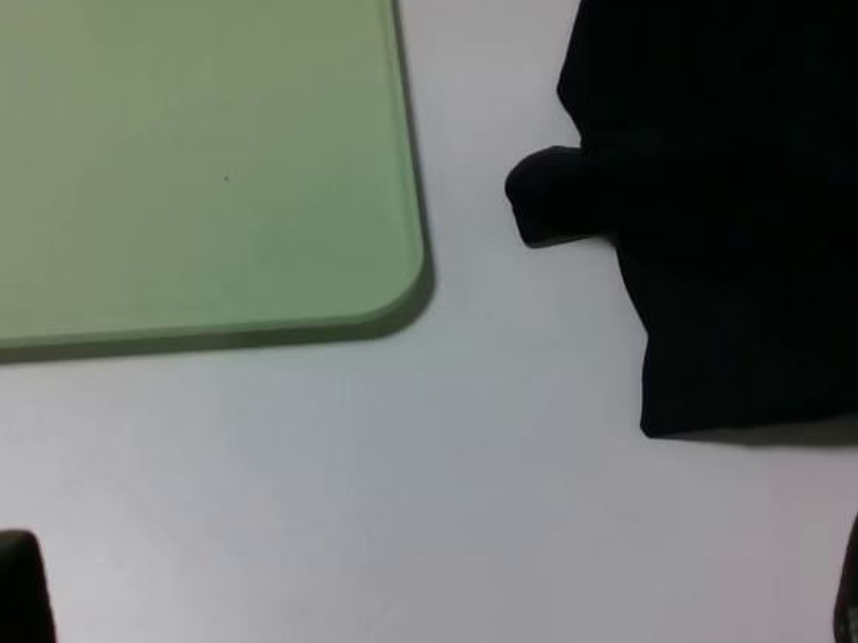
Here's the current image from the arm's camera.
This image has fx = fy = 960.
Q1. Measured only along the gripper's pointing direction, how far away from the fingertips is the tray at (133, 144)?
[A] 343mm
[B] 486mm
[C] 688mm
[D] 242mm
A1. A

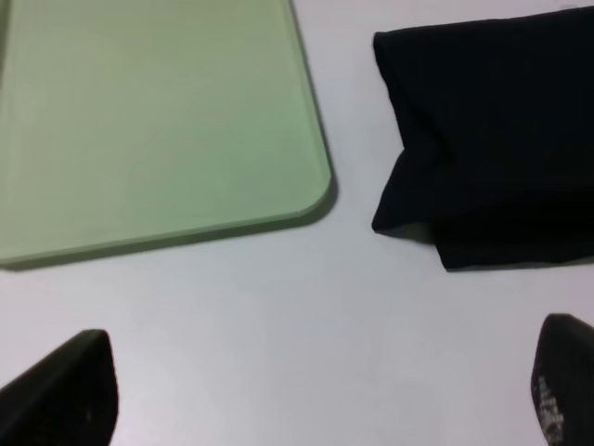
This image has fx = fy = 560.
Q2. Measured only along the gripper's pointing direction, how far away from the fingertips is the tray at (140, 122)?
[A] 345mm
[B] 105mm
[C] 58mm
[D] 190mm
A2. A

